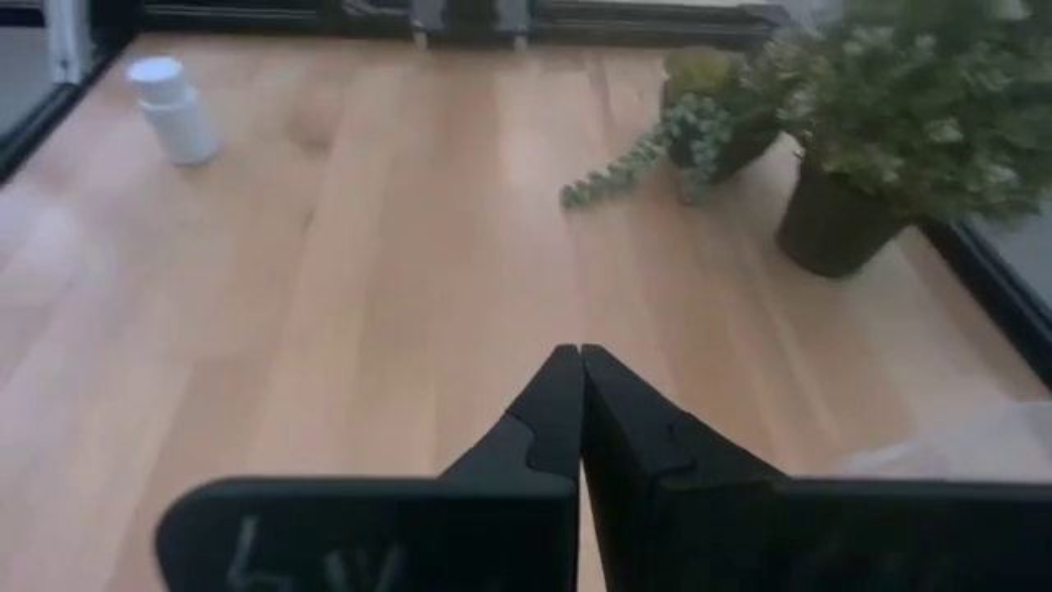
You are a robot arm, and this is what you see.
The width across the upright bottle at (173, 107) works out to 4.0 cm.
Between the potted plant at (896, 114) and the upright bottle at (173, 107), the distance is 46.3 cm.
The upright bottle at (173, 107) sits 39.0 cm from the camera.
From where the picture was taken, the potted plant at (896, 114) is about 25.8 cm away.
